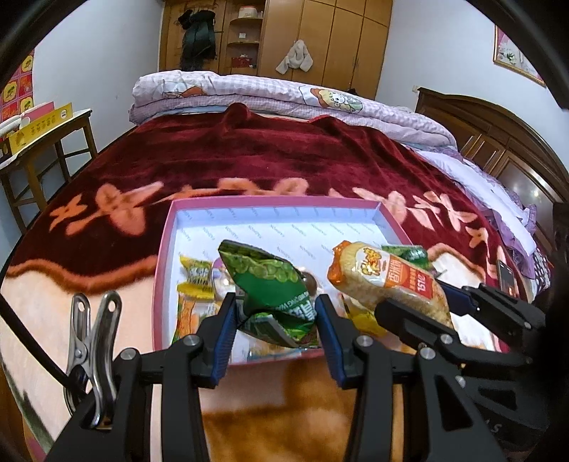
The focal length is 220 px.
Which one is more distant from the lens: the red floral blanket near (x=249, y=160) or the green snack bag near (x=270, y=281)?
The red floral blanket.
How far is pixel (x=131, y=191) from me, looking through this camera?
28.1cm.
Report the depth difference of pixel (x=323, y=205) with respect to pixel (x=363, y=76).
-179.3cm.
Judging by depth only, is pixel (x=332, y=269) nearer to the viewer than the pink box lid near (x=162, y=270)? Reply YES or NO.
YES.
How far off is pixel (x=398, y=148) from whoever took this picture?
64.2cm.
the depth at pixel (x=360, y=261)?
12.4cm.
